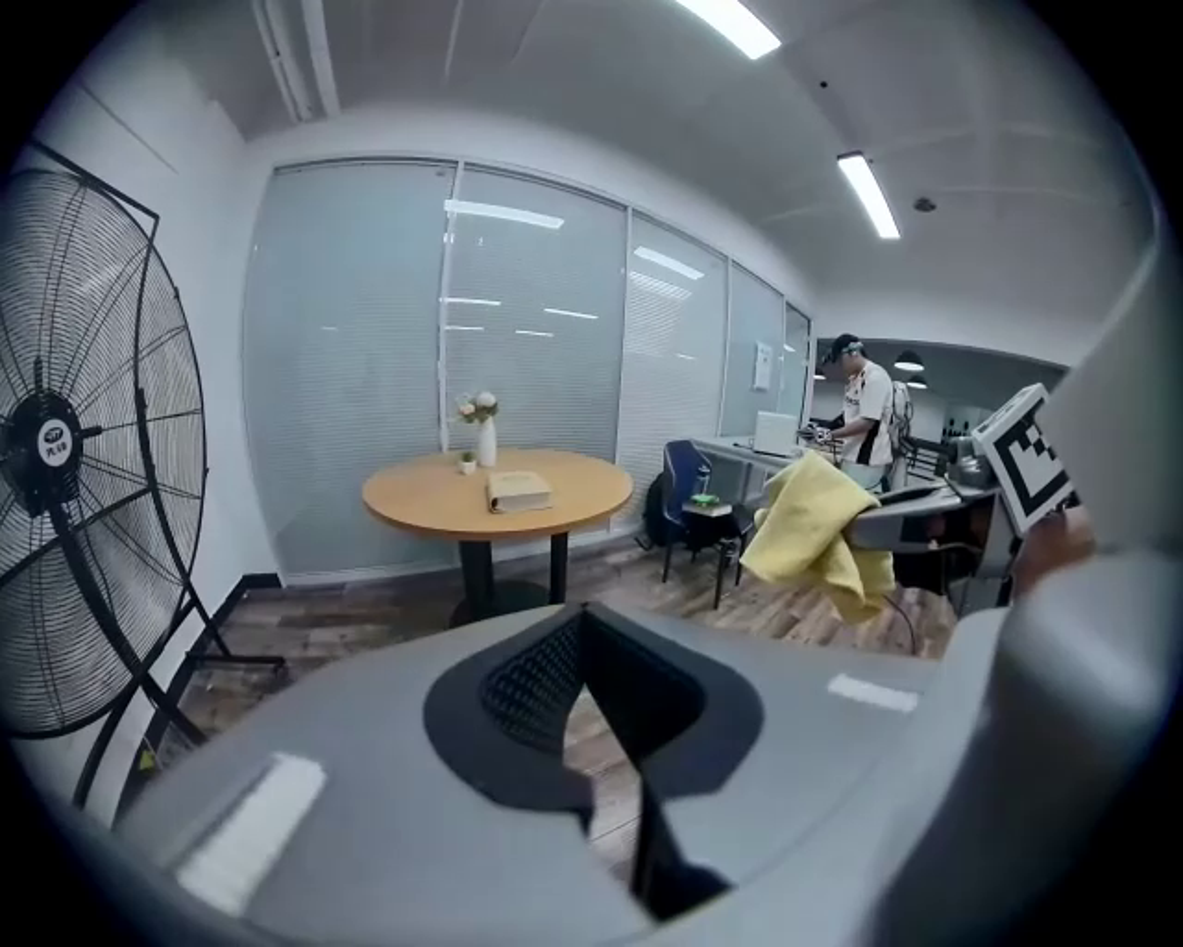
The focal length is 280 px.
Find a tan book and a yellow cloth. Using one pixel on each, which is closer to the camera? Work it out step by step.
Tan book: pixel (514, 491), depth ≈ 70.6 cm
Yellow cloth: pixel (799, 537), depth ≈ 17.6 cm
Compare the depths: 17.6 < 70.6
Closer to the camera: yellow cloth
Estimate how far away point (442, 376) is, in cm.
127.9
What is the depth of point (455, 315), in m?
1.232
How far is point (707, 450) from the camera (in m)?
2.042
